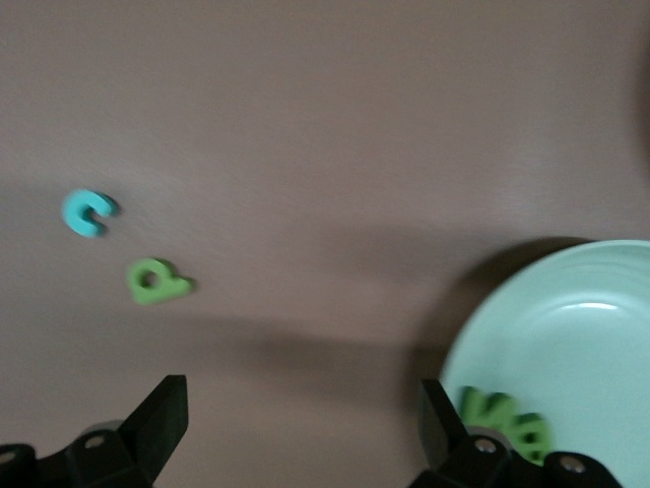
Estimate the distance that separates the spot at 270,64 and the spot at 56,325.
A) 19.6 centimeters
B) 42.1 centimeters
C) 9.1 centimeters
A)
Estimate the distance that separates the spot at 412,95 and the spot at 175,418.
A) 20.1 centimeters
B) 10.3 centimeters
A)
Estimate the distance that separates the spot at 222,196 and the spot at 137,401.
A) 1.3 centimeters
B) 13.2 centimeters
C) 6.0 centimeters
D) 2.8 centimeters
B)
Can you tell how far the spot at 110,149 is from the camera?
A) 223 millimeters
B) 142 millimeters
A)
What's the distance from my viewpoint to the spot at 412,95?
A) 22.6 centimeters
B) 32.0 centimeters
A)
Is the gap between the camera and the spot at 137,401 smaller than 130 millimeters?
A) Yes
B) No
B)
